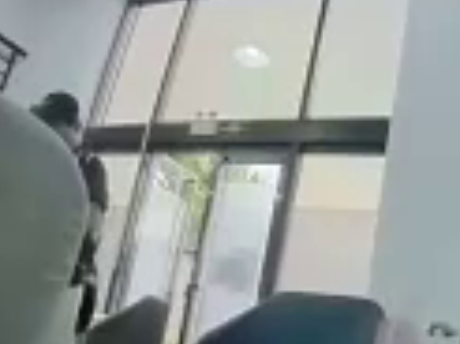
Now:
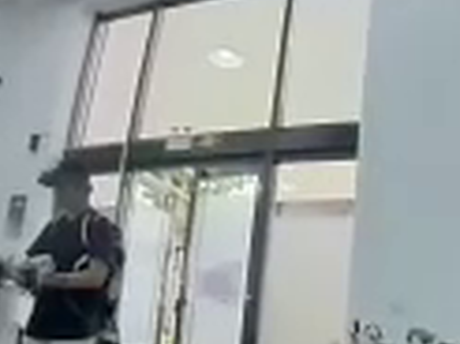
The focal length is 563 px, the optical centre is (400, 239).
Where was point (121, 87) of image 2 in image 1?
[148, 71]
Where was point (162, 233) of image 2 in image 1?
[177, 221]
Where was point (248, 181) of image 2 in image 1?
[270, 170]
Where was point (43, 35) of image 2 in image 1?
[73, 14]
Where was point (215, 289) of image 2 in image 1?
[228, 277]
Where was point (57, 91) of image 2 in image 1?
[83, 70]
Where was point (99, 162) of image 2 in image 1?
[120, 142]
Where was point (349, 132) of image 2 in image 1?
[379, 127]
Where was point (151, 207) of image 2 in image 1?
[168, 193]
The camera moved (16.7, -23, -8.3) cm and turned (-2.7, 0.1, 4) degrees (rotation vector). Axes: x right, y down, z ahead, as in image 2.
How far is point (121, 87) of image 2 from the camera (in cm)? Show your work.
Same point in image 1: (148, 71)
Lens distortion: too large to triangulate
Depth ≈ 546.6 cm
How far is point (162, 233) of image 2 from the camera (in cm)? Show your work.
Same point in image 1: (177, 221)
Lens distortion: too large to triangulate
Depth ≈ 501.9 cm
